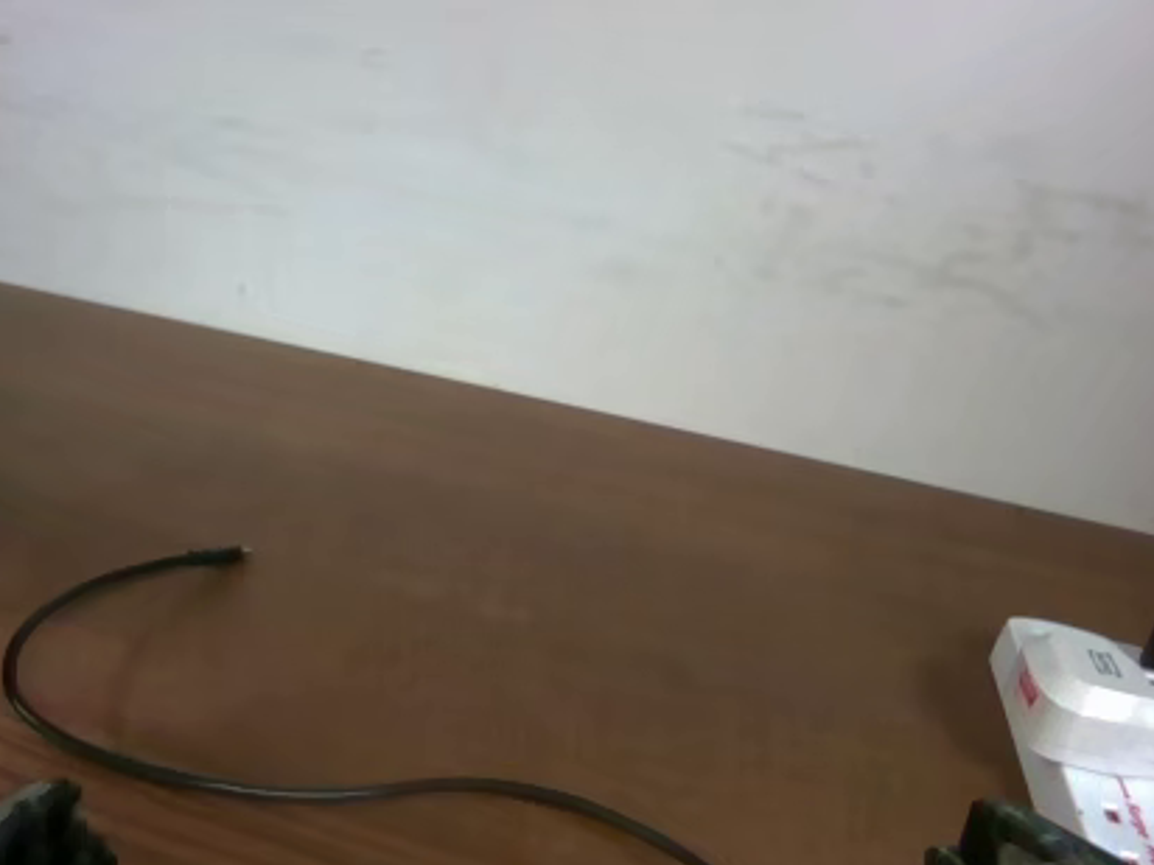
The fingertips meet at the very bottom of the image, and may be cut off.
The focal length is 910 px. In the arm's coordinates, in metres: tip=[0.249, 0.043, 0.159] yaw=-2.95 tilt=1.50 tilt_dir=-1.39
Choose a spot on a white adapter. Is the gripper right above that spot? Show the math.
White adapter: pixel (1124, 729)
Spot straight below the gripper: below the picture
Offset right in the picture ~ 0.230 m
Offset up in the picture ~ 0.178 m
Picture right, in the arm's axes = (cos(yaw), sin(yaw)) = (cos(-2.95), sin(-2.95)) = (-0.982, -0.190)
Picture up, in the arm's axes = (-sin(yaw), cos(yaw)) = (0.190, -0.982)
Move = offset right * picture right + offset up * picture up = 0.230 * (-0.982, -0.190) + 0.178 * (0.190, -0.982) = (-0.192, -0.218) m
Target = tip + move = (0.249, 0.043) + (-0.192, -0.218) = (0.057, -0.175) m
Distance to move = sqrt((-0.192)**2 + (-0.218)**2) = 0.290 m
Lined up (within 0.02 m)? 0.290 >= 0.02, so no
